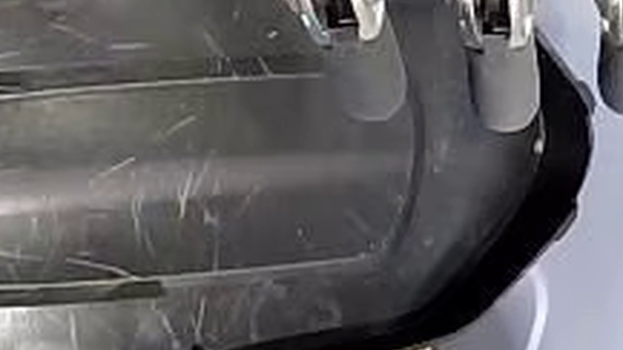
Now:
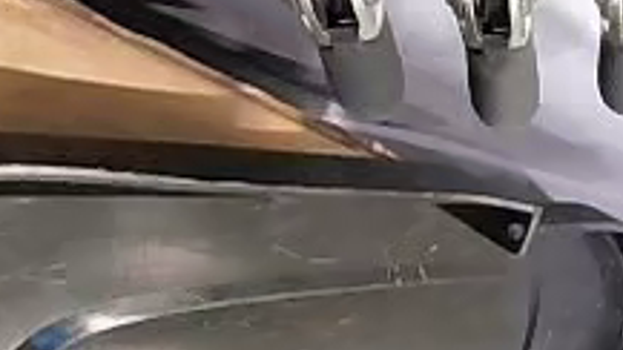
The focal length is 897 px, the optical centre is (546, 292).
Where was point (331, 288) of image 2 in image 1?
[152, 82]
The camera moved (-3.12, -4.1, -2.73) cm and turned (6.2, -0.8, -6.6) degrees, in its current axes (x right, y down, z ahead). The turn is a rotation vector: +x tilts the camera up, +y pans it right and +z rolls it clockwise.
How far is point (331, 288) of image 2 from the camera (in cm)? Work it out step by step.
In image 1: (152, 82)
Lens distortion: small
Without the rotation = (152, 82) rotated by (-6.2, 0.8, 6.6) degrees = (196, 141)
Shift in y = 141 - 288 = -147 px
Pixels from centre = 141 - 292 = -151 px
Depth = (focal length * move down - pixels from centre * move ahead) / shift = (897 * (-4.1) - (-151) * (-2.73)) / (-147) = (-3677.7 - 412.23) / (-147) = -4089.93 / (-147) = 27.8 cm
